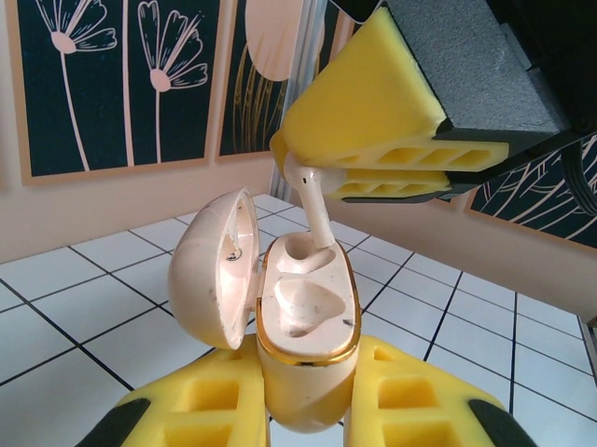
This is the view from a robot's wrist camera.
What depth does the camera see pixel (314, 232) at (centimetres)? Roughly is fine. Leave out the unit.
10
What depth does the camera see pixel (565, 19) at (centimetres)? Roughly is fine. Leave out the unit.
10
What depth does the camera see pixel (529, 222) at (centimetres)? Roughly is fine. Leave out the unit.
72
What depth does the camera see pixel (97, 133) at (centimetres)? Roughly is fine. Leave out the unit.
52
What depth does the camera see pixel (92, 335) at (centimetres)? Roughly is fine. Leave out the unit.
39
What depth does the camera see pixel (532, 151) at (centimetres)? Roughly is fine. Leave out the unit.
12
